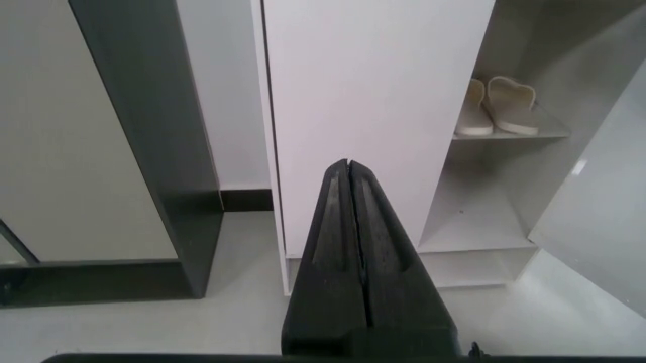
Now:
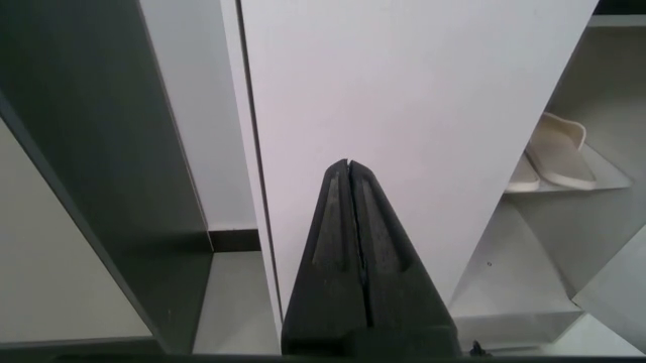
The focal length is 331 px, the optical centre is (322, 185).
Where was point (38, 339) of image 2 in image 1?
[86, 260]
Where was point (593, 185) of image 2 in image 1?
[536, 130]
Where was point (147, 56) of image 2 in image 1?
[175, 31]
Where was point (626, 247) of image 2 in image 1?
[564, 184]
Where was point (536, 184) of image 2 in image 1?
[489, 129]
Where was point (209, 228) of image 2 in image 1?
[221, 187]
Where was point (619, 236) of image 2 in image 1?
[560, 176]
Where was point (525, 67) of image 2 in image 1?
[457, 21]
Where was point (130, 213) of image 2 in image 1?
[163, 153]
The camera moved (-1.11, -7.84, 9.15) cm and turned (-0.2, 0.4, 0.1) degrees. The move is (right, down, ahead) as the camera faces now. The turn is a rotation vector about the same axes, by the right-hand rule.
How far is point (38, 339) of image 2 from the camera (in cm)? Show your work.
Same point in image 1: (86, 260)
Lens distortion: small
Corrected for the turn = (86, 260) rotated by (0.2, -0.4, -0.1) degrees = (83, 260)
Parallax in y = 260 − 339 = -79 px
Pixels from centre = 260 − 185 = 75 px
Depth = (focal length × move down − pixels from centre × move ahead) / parallax = (331 × (-7.84) − 75 × 9.15) / (-79) = (-2595.04 − 686.25) / (-79) = -3281.29 / (-79) = 41.5 cm
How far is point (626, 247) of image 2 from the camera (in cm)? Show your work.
Same point in image 1: (564, 184)
Lens distortion: small
Corrected for the turn = (564, 184) rotated by (0.2, -0.4, -0.1) degrees = (560, 182)
Parallax in x = 560 − 626 = -66 px
Pixels from centre = 560 − 322 = 238 px
Depth = (focal length × move right − pixels from centre × move ahead) / parallax = (331 × (-1.11) − 238 × 9.15) / (-66) = (-367.41 − 2177.7) / (-66) = -2545.11 / (-66) = 38.6 cm
